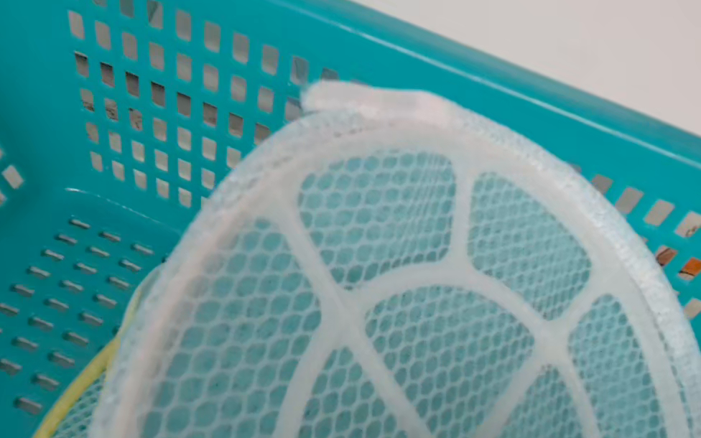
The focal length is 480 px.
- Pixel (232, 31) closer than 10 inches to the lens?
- yes
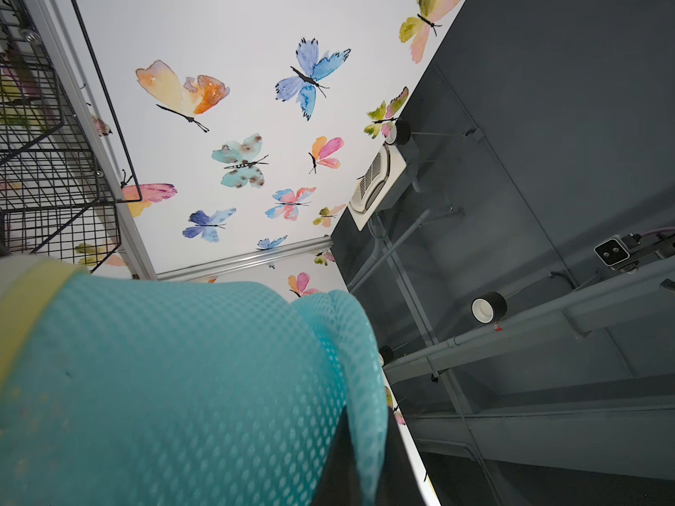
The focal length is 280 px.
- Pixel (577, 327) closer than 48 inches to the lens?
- no
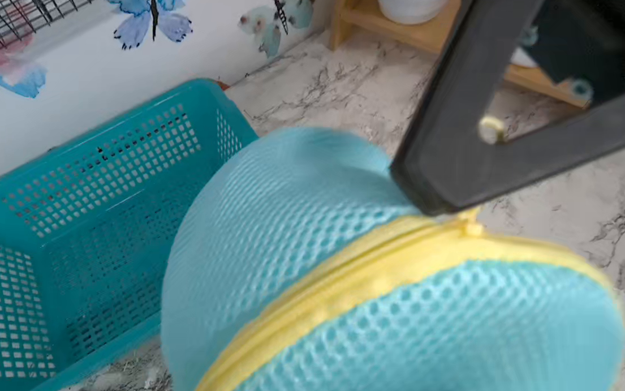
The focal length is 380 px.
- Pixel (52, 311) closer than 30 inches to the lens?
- yes
